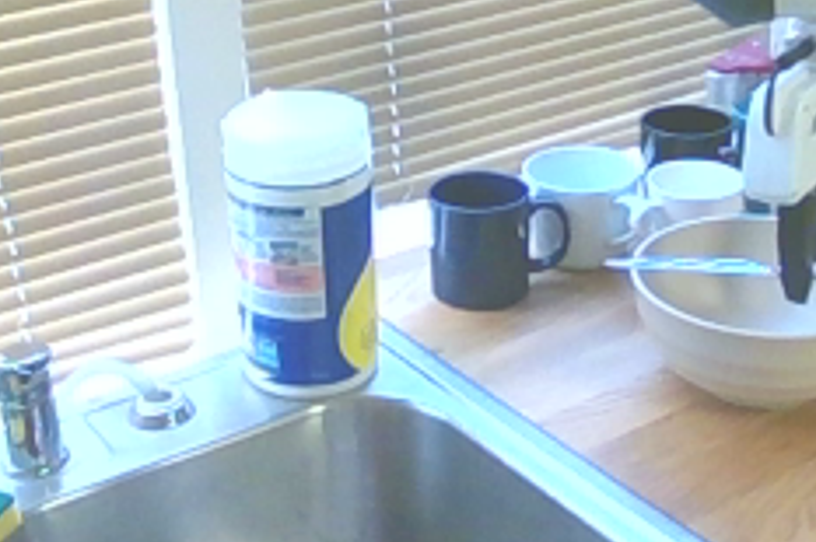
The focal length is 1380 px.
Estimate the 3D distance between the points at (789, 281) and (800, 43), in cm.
17.4
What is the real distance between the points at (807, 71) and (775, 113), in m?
0.048
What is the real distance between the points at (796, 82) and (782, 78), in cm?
1.2
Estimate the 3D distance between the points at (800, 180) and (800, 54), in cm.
8.1
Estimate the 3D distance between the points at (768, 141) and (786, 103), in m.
0.027
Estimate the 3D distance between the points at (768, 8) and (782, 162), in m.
0.123
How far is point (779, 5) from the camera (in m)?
0.793
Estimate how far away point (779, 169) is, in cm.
87.8
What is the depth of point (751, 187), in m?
0.894
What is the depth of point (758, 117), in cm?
88.0
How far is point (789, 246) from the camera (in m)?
0.952
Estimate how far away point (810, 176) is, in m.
0.902
